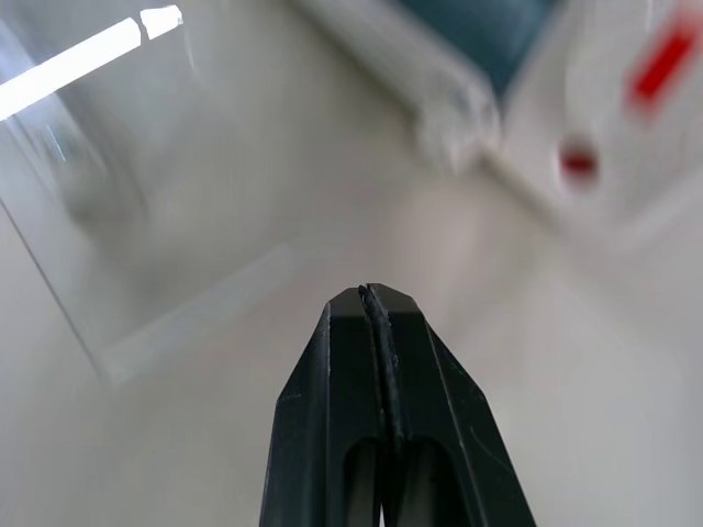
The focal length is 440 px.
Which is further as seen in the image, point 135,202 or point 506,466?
point 135,202

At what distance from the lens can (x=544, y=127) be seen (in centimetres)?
13.7

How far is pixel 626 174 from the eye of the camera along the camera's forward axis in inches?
4.75

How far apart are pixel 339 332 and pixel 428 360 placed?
1.5 cm

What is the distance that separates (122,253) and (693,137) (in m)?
0.169

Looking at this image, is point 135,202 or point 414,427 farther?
point 135,202

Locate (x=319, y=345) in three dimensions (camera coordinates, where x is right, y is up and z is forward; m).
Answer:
(-0.004, -0.013, 0.070)

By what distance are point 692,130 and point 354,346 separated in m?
0.095

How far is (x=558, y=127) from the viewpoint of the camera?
132 mm

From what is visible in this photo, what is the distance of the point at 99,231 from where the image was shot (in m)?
0.154

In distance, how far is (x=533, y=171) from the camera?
148 millimetres

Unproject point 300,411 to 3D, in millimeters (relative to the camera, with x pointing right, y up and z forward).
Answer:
(-6, -21, 62)

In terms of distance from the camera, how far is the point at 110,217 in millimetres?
157

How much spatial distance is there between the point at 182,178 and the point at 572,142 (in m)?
0.139

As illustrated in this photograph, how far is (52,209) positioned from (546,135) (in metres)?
0.173

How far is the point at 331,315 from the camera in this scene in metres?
0.074

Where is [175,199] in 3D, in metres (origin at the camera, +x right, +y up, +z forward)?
(-0.065, 0.025, 0.165)

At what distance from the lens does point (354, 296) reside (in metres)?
0.082

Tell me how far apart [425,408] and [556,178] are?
113mm

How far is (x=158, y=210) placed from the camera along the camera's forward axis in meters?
0.161
